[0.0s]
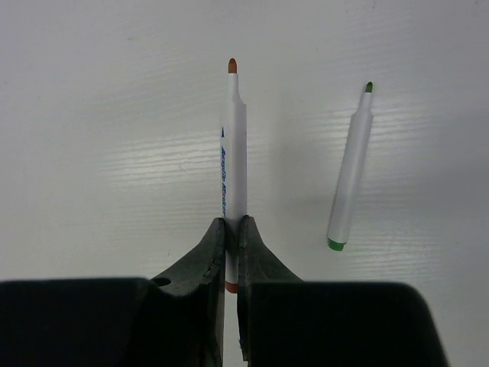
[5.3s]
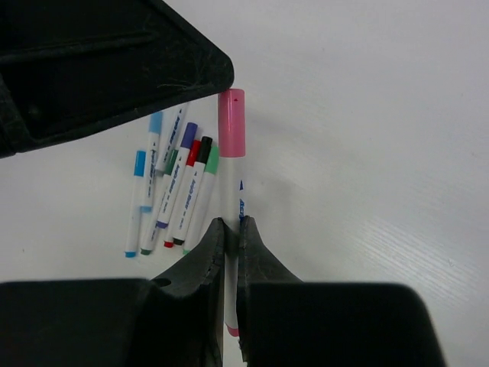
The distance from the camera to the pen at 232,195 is 13.5 cm.
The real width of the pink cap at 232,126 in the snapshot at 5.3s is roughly 1.2 cm.
